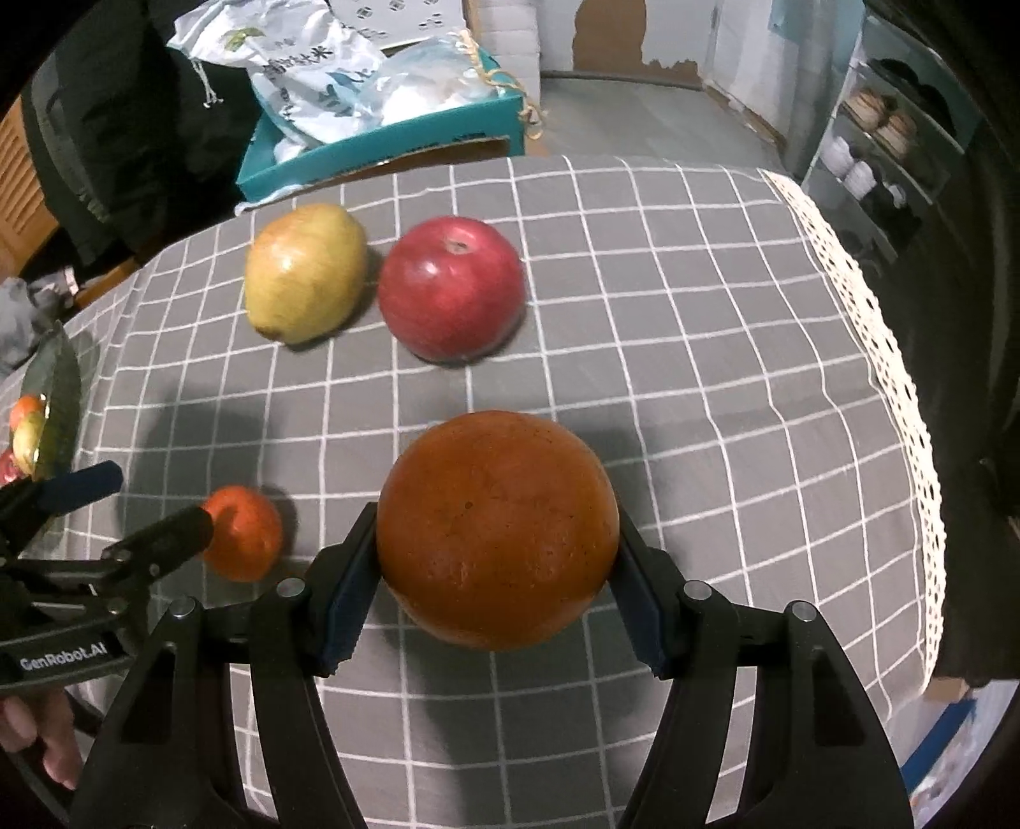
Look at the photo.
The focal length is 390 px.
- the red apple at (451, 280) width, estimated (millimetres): 68
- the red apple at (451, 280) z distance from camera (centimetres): 15.7
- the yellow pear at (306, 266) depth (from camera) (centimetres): 16.9
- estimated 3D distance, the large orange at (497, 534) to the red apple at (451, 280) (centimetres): 11.3
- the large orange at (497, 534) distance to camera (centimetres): 7.9
